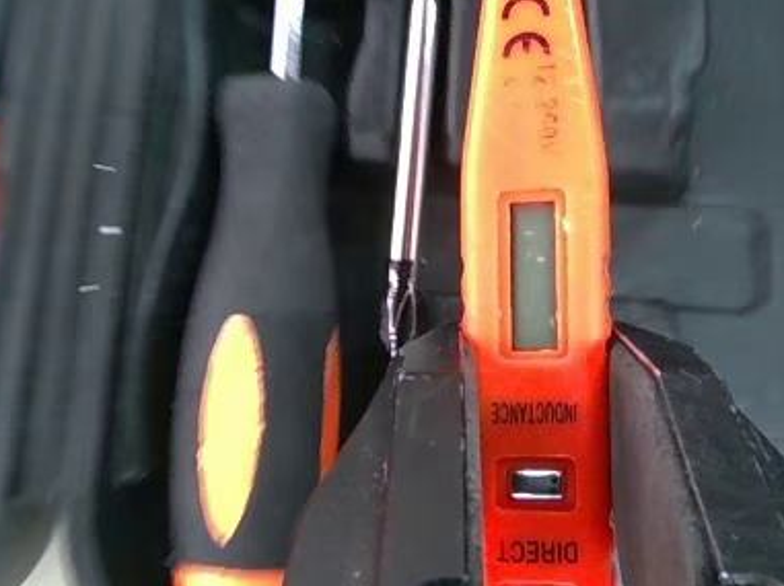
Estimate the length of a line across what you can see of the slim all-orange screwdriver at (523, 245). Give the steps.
Real size ≈ 1.6 cm
Opposite edges: (462, 247), (608, 244)
Size in pixels = √((608 - 462)² + (247 - 244)²) = 146 px
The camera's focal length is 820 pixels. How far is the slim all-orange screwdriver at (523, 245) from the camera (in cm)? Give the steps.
Distance from the camera = focal length × real size / size in pixels = 820 × 1.6 / 146 = 9.0 cm
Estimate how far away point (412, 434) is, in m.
0.073
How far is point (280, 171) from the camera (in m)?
0.123
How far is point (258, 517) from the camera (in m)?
0.112
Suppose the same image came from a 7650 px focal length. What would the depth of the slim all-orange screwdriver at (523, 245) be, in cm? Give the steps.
Distance from the camera = focal length × real size / size in pixels = 7650 × 1.6 / 146 = 83.8 cm
